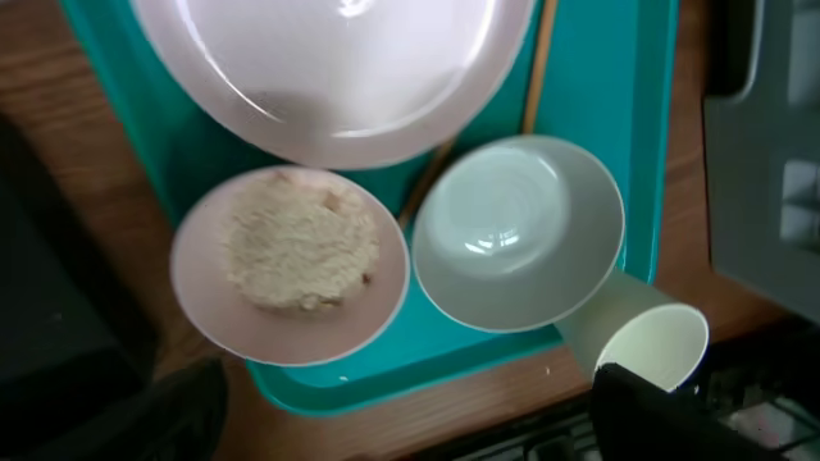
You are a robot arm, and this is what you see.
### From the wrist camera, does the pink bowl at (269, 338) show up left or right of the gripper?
left

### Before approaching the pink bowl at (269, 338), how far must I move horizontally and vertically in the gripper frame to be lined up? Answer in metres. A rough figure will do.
Move 0.08 metres left and 0.10 metres down.

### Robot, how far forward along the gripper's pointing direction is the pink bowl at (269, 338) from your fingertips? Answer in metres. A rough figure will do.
Around 0.13 metres forward.

